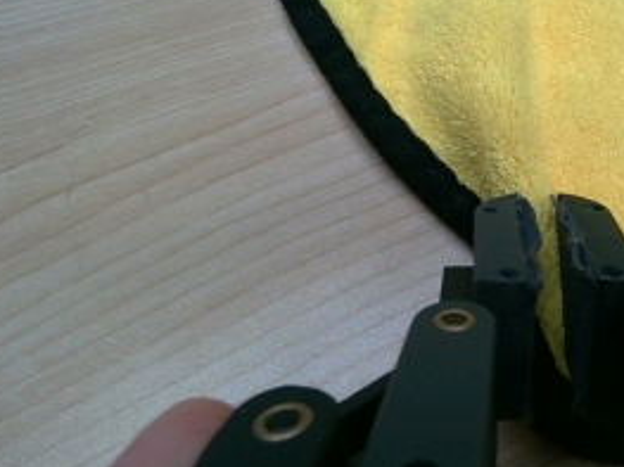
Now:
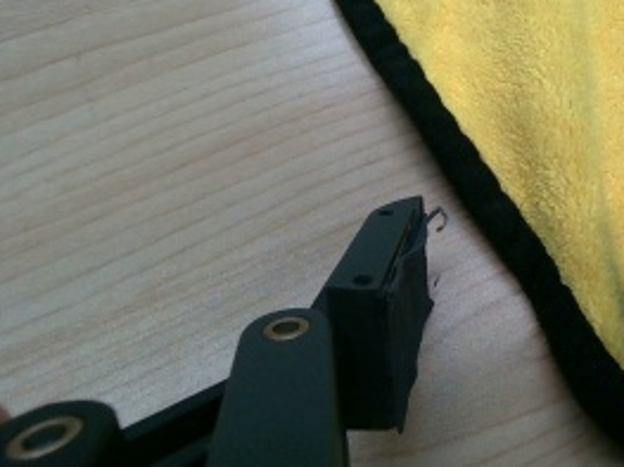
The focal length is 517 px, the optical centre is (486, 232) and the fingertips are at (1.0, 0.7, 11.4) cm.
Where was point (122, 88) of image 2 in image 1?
[113, 230]
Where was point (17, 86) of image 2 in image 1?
[3, 232]
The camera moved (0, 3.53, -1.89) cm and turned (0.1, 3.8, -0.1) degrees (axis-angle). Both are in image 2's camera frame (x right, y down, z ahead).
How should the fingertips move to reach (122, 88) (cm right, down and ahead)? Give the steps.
Match in image 1: (113, 230)
Lens distortion: small
With the camera's turn undone = (113, 230) rotated by (-0.1, -3.8, 0.1) degrees = (58, 230)
Shift in y = 230 - 88 = 142 px
Pixels from centre = 230 - 232 = -2 px
Depth = (focal length * move down - pixels from centre * move ahead) / shift = (517 * 3.53 - (-2) * (-1.89)) / 142 = (1825.01 - 3.78) / 142 = 1821.23 / 142 = 12.8 cm
Right of the camera = (x - centre x) * depth / focal length = (122 - 486) * 12.8 / 517 = -9.0 cm
Down from the camera = (y - centre y) * depth / focal length = (88 - 232) * 12.8 / 517 = -3.6 cm
Offset = (right, down, depth) - fingertips = (-9.0, -3.6, 12.8) - (1.0, 0.7, 11.4) = (-10.0, -4.3, 1.4) cm
Between the fingers? no
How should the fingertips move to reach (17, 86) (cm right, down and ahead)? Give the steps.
Match in image 1: (3, 232)
Lens distortion: small
With the camera's turn undone = (3, 232) rotated by (-0.1, -3.8, 0.1) degrees = (-66, 232)
Shift in y = 232 - 86 = 146 px
Pixels from centre = 232 - 232 = 0 px
Depth = (focal length * move down - pixels from centre * move ahead) / shift = (517 * 3.53 - 0 * (-1.89)) / 146 = (1825.01 - 0) / 146 = 1825.01 / 146 = 12.5 cm
Right of the camera: about -11.5 cm
Down from the camera: about -3.6 cm
Offset = (right, down, depth) - fingertips = (-11.5, -3.6, 12.5) - (1.0, 0.7, 11.4) = (-12.5, -4.3, 1.1) cm
Between the fingers? no
